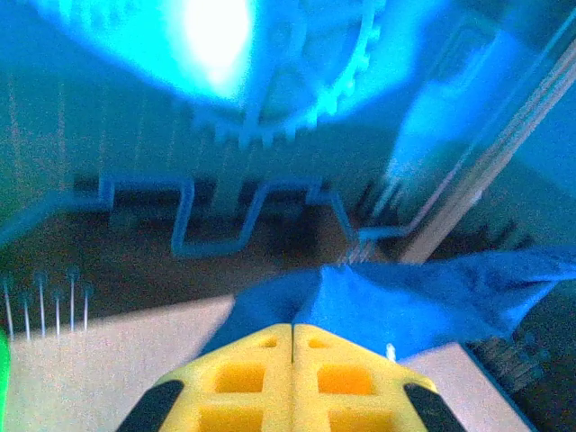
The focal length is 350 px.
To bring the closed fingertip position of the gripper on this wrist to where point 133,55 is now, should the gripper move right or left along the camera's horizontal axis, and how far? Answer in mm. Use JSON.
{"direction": "left", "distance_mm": 150}

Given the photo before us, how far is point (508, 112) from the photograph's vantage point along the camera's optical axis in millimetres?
709

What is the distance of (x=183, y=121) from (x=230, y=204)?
161mm

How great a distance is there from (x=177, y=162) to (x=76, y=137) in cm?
11.4

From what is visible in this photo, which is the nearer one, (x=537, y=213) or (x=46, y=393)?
(x=46, y=393)

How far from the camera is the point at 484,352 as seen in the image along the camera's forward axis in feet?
2.687

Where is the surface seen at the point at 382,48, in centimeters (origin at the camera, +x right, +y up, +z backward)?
(12.6, 22.3, -46.5)

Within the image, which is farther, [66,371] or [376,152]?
[376,152]

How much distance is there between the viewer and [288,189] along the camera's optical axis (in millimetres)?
569

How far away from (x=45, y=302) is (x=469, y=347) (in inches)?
34.91

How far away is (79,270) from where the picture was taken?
478 mm

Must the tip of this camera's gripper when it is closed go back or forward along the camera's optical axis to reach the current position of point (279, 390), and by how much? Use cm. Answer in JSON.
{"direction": "back", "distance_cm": 3.2}

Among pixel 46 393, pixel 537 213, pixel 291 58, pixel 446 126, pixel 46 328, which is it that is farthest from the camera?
pixel 537 213

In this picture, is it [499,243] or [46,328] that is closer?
[46,328]

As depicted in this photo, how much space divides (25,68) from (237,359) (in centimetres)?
35.5

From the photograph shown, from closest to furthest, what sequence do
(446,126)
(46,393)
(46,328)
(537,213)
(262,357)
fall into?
(262,357), (46,393), (46,328), (446,126), (537,213)

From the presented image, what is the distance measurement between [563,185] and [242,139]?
2.119 feet

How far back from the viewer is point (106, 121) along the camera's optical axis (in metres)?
0.365

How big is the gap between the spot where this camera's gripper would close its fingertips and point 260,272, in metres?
0.604

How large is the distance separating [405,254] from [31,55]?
88.1 cm

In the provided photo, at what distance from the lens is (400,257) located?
0.960 meters

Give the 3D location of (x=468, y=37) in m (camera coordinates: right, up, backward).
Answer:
(0.272, 0.268, -0.522)

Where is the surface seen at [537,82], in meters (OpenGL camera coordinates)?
(0.497, 0.265, -0.689)

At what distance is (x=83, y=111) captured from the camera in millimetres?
347

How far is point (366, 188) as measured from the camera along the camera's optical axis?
26.39 inches

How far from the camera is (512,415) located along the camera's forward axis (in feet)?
2.414

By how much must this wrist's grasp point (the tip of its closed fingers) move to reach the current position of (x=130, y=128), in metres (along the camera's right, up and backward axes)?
(-0.174, 0.130, -0.288)
